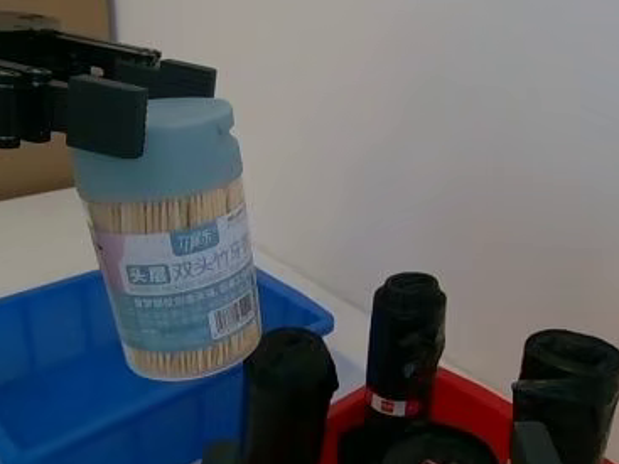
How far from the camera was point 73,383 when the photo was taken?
1.719ft

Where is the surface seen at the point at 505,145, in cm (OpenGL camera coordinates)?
(14.4, 6.3, -48.1)

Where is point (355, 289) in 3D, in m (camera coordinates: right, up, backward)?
(0.046, -0.057, -0.652)

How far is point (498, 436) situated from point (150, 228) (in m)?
0.30

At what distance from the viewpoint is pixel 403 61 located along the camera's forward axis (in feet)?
1.75

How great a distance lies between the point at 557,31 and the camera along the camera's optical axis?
0.43 m

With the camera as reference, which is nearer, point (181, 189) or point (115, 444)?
point (181, 189)

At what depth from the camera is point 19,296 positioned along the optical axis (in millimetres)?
507

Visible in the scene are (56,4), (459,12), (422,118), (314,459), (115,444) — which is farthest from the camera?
(56,4)

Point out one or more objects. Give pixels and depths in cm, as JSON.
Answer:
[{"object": "label", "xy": [171, 279], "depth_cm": 20.1}, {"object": "barcode", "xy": [235, 319], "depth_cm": 21.7}]

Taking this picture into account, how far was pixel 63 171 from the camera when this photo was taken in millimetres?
894

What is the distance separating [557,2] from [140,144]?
34.5cm

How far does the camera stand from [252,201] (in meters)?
0.74

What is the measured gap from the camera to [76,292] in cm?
53.2

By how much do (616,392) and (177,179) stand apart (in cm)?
22.4

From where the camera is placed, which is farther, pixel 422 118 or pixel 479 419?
pixel 422 118

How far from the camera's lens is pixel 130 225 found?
195 mm

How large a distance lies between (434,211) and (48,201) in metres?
0.52
